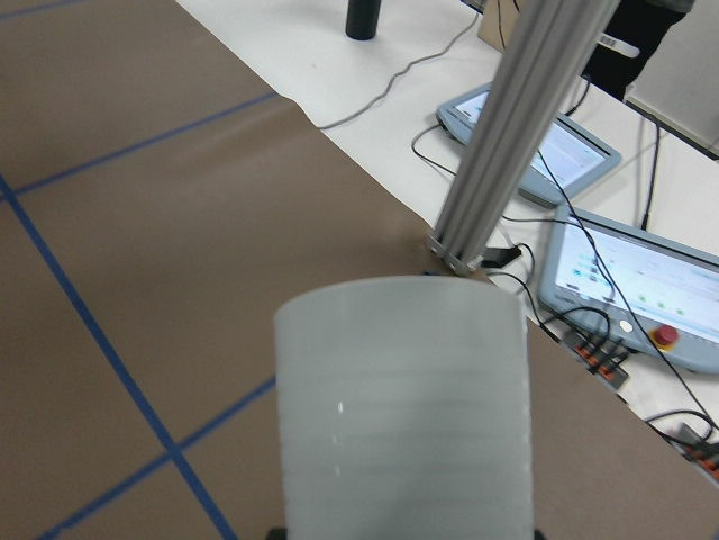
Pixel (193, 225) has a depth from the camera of 60.9 centimeters.
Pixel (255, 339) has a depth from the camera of 54.5 centimeters.
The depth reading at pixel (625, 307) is 74.3 centimeters.
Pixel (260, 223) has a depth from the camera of 62.6 centimeters.
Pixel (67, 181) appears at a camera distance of 61.2 centimeters.
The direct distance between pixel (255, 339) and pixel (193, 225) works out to 16.4 centimeters.
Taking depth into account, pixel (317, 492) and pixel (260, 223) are 52.8 centimeters apart.
